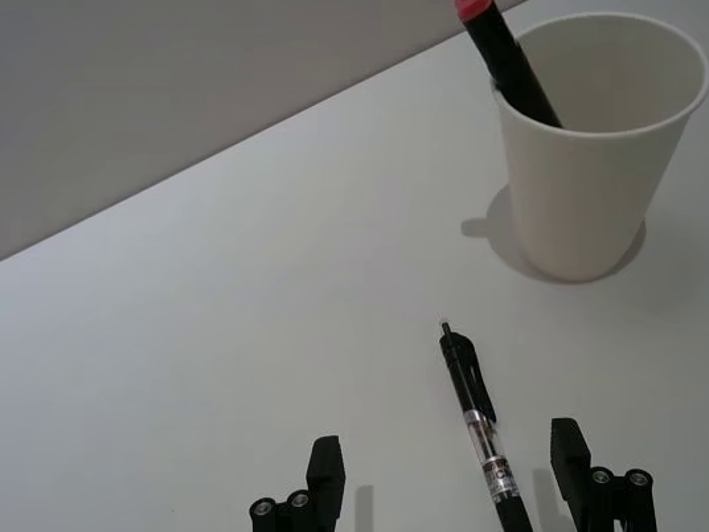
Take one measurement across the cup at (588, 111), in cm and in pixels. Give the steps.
Real size ~ 12.3 cm
Endpoints: (521, 247), (637, 16)
Size in the image = sqrt((637 - 521)**2 + (247 - 16)**2) = 258 px
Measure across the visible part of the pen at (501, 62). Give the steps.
Real size ~ 1.5 cm
Endpoints: (488, 70), (522, 52)
Size in the image = sqrt((522 - 488)**2 + (70 - 52)**2) = 38 px
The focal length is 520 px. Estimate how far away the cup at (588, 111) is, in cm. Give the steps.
Distance = focal length * real size / size in the image = 520 * 12.3 / 258 = 24.8 cm
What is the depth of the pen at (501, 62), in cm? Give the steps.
Distance = focal length * real size / size in the image = 520 * 1.5 / 38 = 20.5 cm
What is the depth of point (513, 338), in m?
0.272
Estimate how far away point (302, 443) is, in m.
0.251
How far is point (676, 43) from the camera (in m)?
0.225
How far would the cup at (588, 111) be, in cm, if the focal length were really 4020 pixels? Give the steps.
Distance = focal length * real size / size in the image = 4020 * 12.3 / 258 = 191.7 cm
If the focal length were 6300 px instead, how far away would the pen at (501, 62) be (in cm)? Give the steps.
Distance = focal length * real size / size in the image = 6300 * 1.5 / 38 = 248.7 cm
